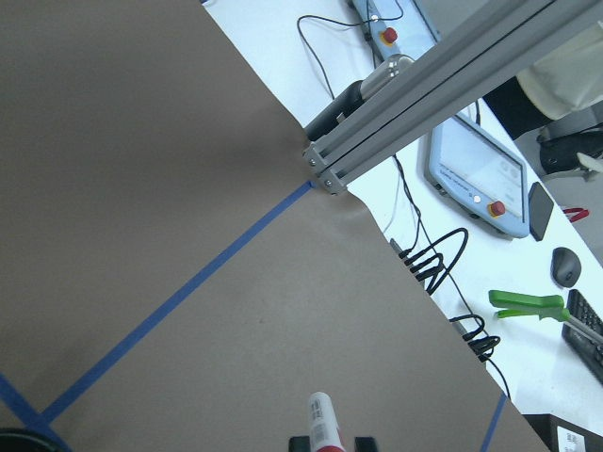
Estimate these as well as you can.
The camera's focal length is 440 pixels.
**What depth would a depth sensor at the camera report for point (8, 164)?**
approximately 34.7 cm

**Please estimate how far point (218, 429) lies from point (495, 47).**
approximately 38.7 cm

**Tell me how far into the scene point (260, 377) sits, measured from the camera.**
approximately 40.9 cm

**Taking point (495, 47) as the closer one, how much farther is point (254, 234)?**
approximately 11.5 cm

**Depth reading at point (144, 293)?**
approximately 37.3 cm

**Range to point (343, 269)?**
approximately 52.0 cm

